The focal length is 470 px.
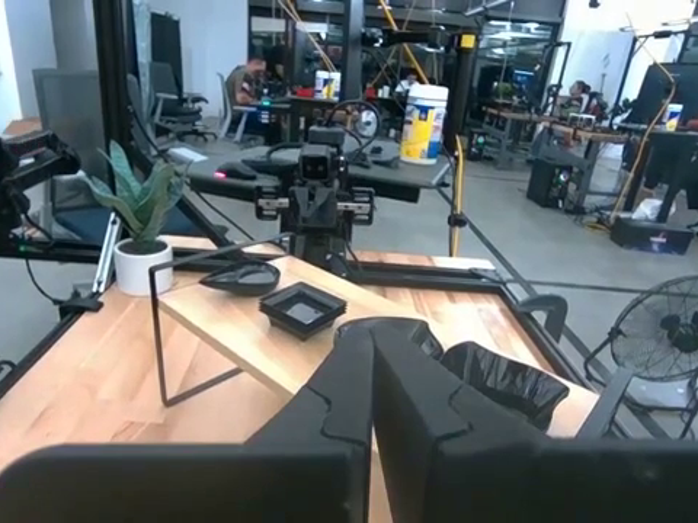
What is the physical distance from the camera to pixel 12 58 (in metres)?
4.226

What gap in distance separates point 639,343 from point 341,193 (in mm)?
1833

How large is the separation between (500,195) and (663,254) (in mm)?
1734

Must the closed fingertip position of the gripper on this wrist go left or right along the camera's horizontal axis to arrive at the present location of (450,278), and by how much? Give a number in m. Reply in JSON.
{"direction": "right", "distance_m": 0.197}

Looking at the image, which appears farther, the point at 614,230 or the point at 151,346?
the point at 614,230

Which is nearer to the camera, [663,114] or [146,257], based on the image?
[146,257]

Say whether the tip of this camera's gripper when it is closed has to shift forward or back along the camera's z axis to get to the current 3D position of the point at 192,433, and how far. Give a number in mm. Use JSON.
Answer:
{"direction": "forward", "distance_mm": 399}

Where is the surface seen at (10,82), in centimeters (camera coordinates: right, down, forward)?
(-320.5, -170.3, 430.3)

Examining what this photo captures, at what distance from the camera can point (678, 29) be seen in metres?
4.165

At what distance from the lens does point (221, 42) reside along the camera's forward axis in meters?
5.410

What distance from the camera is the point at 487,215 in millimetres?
4414

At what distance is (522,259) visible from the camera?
135.73 inches

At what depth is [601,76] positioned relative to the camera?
480.5cm

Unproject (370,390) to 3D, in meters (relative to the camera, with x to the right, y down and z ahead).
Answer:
(0.003, 0.020, 0.074)

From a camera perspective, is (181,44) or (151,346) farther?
(181,44)

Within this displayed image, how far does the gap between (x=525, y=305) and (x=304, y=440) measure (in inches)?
33.10

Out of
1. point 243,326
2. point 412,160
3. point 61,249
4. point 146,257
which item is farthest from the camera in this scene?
point 412,160

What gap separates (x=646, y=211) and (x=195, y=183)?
12.265 feet

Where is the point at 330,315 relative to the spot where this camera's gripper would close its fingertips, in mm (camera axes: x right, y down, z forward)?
(-23, 33, 341)

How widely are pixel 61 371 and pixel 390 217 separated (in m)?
3.429

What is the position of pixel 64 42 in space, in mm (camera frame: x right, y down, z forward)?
(-2656, -2045, 4269)

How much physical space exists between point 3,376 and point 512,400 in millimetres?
577

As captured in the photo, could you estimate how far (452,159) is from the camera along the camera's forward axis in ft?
4.836

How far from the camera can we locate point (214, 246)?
0.943 metres

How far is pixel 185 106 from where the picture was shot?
5.351 m

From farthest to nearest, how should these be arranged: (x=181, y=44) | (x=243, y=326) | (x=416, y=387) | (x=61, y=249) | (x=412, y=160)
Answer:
(x=181, y=44), (x=412, y=160), (x=61, y=249), (x=243, y=326), (x=416, y=387)

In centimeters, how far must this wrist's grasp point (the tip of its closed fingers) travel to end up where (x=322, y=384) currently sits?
3.7
